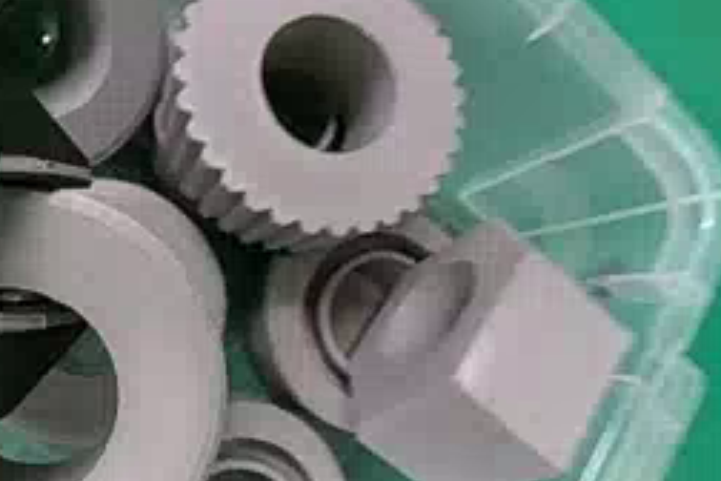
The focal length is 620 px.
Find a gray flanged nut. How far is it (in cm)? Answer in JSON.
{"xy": [493, 345], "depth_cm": 18.4}
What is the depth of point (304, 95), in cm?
27.8
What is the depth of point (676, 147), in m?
0.225
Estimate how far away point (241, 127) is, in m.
0.201
